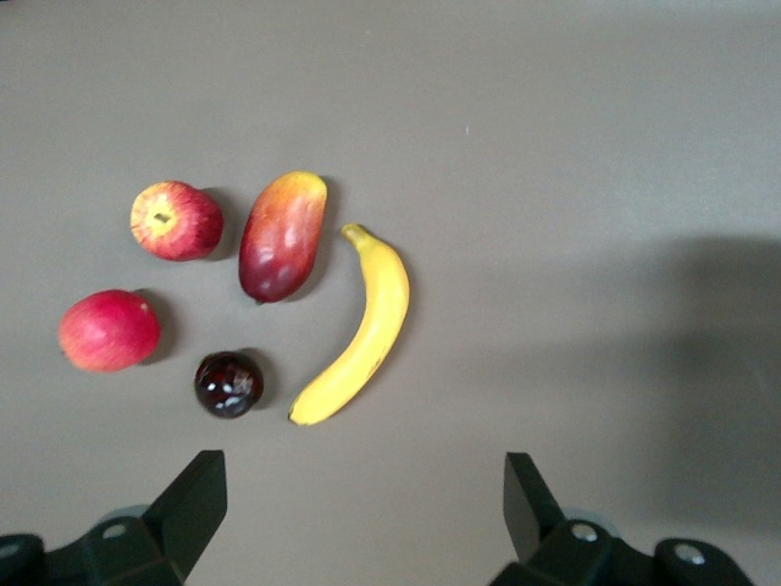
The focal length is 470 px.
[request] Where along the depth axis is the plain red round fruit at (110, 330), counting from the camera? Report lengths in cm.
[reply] roughly 41.2 cm
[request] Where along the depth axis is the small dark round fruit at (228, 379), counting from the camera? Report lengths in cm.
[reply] roughly 41.5 cm
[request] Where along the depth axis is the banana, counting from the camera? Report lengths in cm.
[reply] roughly 41.1 cm
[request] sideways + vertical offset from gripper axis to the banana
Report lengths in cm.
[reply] right by 0.3 cm and up by 5.5 cm
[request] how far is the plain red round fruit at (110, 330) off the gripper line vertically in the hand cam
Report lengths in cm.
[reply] up by 1.2 cm
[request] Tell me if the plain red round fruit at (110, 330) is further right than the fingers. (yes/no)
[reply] no
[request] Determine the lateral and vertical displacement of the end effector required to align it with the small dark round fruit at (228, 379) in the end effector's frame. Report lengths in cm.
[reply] left by 13.6 cm and down by 3.1 cm
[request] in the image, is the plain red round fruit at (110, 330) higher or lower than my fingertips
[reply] higher
